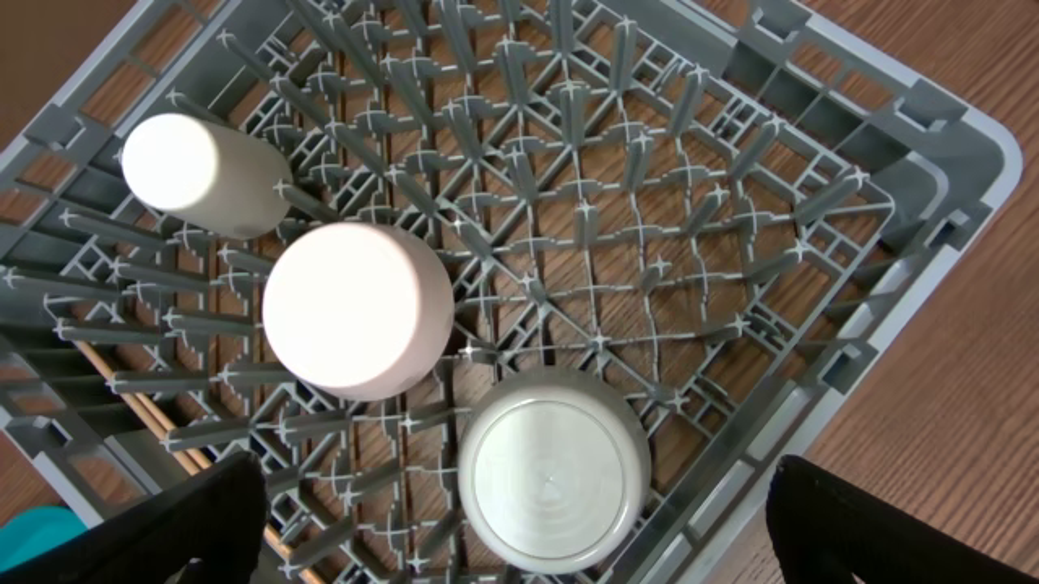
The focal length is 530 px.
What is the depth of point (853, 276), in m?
0.348
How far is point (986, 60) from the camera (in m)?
0.372
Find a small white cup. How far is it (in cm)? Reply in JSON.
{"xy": [203, 171], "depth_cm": 30.3}
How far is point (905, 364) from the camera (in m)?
0.350
